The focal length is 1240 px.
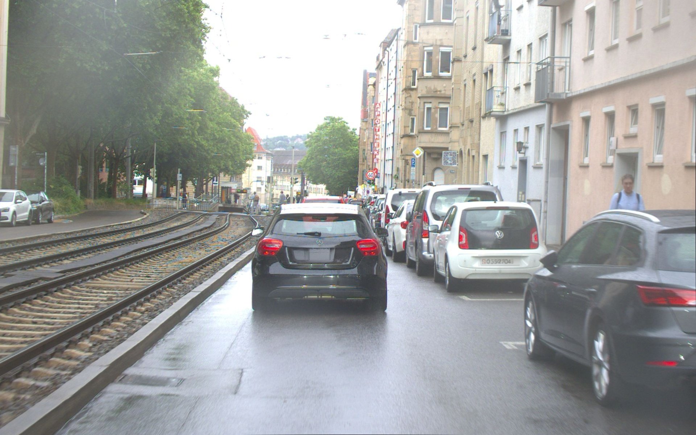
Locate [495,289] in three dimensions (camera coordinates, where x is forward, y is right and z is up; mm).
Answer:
(19882, 2399, -1220)

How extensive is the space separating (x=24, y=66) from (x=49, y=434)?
2536 inches

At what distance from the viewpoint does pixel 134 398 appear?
30.5ft

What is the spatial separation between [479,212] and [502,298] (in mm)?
1439

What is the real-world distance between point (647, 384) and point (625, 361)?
1.34ft

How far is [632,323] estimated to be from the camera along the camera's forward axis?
27.7 ft

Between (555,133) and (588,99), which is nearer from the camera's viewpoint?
(588,99)

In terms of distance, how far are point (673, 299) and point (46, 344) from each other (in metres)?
6.82

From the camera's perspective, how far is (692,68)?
23.3 meters

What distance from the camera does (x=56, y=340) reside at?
42.7 ft

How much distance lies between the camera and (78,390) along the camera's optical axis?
8720mm

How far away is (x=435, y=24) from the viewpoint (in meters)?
78.3

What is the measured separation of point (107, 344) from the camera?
12783mm

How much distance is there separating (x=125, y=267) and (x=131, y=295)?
204 inches

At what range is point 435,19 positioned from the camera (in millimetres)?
78326

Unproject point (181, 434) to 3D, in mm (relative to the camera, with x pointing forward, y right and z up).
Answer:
(7895, -1047, -1397)

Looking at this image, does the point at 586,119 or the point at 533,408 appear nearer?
the point at 533,408

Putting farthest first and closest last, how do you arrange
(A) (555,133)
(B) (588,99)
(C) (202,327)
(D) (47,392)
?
(A) (555,133)
(B) (588,99)
(C) (202,327)
(D) (47,392)

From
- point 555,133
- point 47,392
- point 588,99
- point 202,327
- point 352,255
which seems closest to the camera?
point 47,392

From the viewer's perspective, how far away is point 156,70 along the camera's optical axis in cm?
7683

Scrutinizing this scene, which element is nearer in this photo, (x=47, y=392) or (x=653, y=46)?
(x=47, y=392)

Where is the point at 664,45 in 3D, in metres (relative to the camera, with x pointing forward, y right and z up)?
(25.38, 6.51, 3.41)

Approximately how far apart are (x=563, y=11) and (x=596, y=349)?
1110 inches
